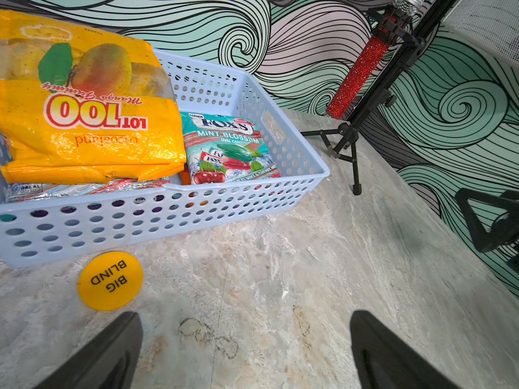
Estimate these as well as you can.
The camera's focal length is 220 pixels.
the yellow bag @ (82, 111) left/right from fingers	left 130 millimetres
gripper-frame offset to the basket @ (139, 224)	left 96 millimetres, down 21 millimetres, forward 104 millimetres
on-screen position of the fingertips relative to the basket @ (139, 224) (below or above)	below
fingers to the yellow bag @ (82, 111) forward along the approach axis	123 millimetres
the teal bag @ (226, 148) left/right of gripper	left
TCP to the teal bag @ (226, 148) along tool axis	236 millimetres
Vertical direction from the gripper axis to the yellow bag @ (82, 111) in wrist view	up
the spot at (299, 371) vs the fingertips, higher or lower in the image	lower
